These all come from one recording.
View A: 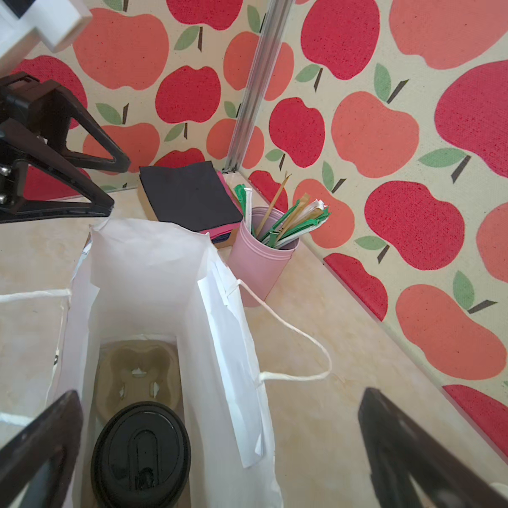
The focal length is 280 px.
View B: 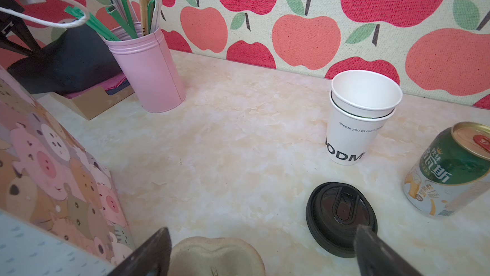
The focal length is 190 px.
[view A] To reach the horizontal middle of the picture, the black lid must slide right.
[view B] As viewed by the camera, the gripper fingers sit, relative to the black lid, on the left.
